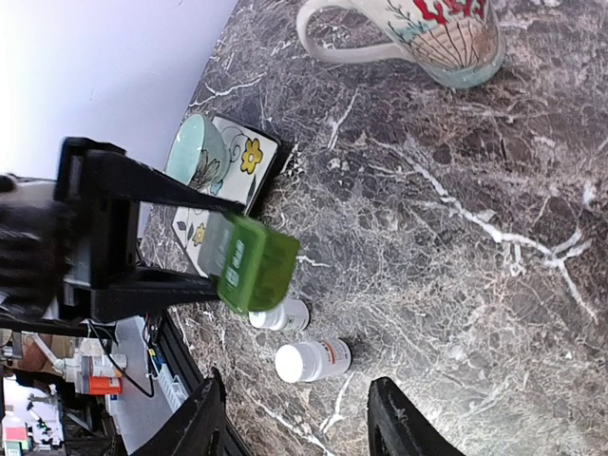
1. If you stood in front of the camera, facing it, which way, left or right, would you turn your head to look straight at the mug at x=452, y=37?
left
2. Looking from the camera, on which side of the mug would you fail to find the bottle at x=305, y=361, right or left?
right
